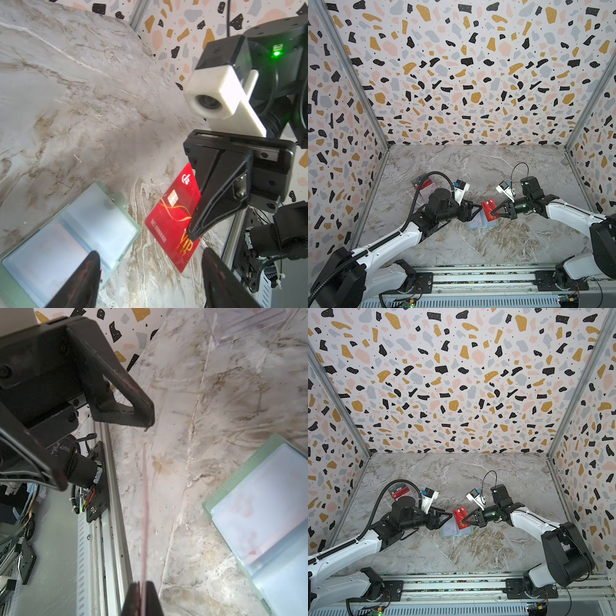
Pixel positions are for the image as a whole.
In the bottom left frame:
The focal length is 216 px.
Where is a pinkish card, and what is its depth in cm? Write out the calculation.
Position in the image: (278, 506)
Endpoints: (248, 474), (292, 528)
Size in the image = √((292 − 248)² + (528 − 474)²) = 70 px
Physical size ≈ 5.9 cm
Depth = focal length × physical size ÷ size in the image = 216 × 5.9 ÷ 70 = 18.2 cm
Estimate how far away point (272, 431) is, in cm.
22.5
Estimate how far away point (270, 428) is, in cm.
22.7
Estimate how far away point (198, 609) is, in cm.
21.6
